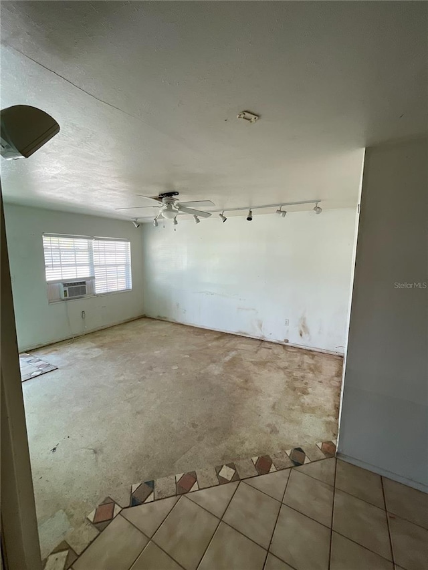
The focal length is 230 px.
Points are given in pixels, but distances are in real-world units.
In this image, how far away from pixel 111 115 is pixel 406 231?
1958 mm

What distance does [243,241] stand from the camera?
14.6 feet

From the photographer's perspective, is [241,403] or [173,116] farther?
[241,403]

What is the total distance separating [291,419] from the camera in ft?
7.52

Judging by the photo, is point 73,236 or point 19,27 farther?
point 73,236

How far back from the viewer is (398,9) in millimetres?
694

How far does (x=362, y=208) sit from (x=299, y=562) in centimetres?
214

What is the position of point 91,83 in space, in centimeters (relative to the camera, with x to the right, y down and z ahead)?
(-54, -90, 102)

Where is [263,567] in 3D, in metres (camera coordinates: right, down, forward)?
(0.26, 1.46, 1.18)

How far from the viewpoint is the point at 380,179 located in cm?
155

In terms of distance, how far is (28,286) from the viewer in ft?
12.3

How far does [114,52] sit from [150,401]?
2.77 metres

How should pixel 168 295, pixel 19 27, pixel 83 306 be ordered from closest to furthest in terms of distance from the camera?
pixel 19 27
pixel 83 306
pixel 168 295

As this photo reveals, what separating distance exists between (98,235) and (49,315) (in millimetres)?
1788

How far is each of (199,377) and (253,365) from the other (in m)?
0.86

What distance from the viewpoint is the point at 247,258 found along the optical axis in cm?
445

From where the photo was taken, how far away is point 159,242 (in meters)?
5.47

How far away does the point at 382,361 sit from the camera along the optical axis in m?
1.64

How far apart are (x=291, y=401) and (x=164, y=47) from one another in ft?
9.82

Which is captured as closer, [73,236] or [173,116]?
[173,116]

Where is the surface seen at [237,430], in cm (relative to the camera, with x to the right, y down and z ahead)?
(22, 136, 214)

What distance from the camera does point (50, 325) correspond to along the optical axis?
13.4 ft

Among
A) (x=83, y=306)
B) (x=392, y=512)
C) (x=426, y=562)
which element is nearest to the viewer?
(x=426, y=562)
